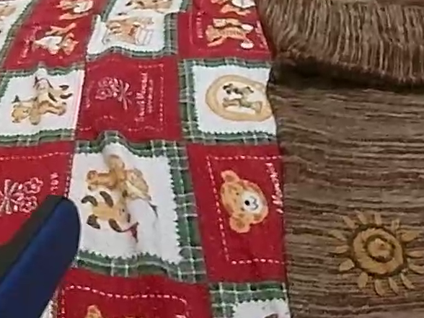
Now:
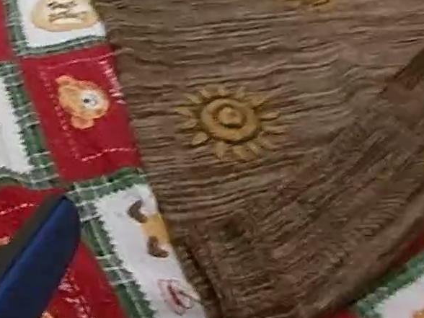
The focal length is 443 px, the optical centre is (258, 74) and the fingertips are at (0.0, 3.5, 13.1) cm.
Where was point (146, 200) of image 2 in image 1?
[281, 315]
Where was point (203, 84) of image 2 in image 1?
[362, 208]
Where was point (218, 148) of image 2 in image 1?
[360, 279]
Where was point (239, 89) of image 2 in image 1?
[394, 220]
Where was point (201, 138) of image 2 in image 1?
[348, 265]
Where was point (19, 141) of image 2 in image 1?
[173, 230]
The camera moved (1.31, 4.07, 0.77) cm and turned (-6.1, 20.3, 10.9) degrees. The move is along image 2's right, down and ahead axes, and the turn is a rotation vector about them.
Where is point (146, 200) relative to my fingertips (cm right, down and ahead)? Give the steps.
Match in image 1: (281, 315)
Lens distortion: too large to triangulate
Estimated depth ≈ 18.8 cm
Right of the camera ≈ -5.1 cm
Down from the camera ≈ 5.6 cm
Offset = (right, down, depth) − fingertips = (-5.1, 5.6, 18.8) − (0.0, 3.5, 13.1) = (-5.1, 2.1, 5.7) cm
Between the fingers? no
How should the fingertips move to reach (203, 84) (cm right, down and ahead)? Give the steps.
Match in image 1: (362, 208)
Lens distortion: too large to triangulate
Estimated depth ≈ 24.8 cm
Right of the camera = (x − centre x) × depth ÷ focal length = (203 − 258) × 24.8 ÷ 443 = -3.1 cm
Down from the camera = (y − centre y) × depth ÷ focal length = (84 − 74) × 24.8 ÷ 443 = 0.6 cm
Offset = (right, down, depth) − fingertips = (-3.1, 0.6, 24.8) − (0.0, 3.5, 13.1) = (-3.1, -2.9, 11.7) cm
Between the fingers? no
